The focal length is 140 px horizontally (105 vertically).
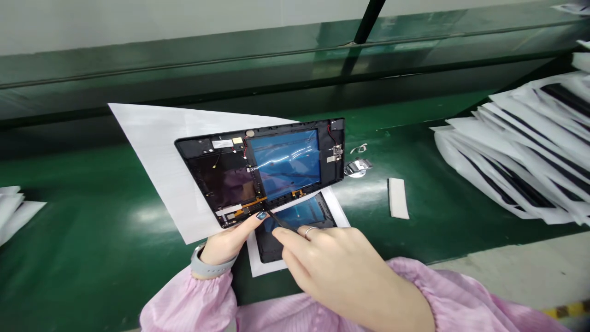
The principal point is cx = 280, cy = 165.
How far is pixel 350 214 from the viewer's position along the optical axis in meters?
0.301

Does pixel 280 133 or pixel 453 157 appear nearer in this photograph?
pixel 280 133

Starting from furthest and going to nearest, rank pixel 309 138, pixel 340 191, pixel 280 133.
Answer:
pixel 340 191 > pixel 309 138 > pixel 280 133

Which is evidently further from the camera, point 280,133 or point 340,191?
point 340,191

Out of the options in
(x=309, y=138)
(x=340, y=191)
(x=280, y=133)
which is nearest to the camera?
(x=280, y=133)

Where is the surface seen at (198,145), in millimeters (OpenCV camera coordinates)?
(-82, -26, 143)

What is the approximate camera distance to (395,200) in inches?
12.09

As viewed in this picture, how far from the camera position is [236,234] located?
0.591ft

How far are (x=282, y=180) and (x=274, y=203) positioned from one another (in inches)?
2.01

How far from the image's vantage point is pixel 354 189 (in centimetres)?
32.6

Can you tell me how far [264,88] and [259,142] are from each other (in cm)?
45.8

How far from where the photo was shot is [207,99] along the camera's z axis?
0.511 meters

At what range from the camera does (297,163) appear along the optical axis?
217 millimetres

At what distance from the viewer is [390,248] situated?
271mm

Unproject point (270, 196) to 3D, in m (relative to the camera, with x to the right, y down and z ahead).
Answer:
(-0.015, 0.062, 0.213)

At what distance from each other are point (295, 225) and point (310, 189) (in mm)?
108

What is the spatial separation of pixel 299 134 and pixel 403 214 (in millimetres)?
306

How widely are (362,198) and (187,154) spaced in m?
0.343

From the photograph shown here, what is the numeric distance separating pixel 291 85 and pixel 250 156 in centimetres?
50.3

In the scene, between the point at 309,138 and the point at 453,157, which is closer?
the point at 309,138

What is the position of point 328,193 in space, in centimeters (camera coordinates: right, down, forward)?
(10.3, 8.1, 30.7)

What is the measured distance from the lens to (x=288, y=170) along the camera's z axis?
0.213 meters

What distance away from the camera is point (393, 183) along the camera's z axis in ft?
1.062
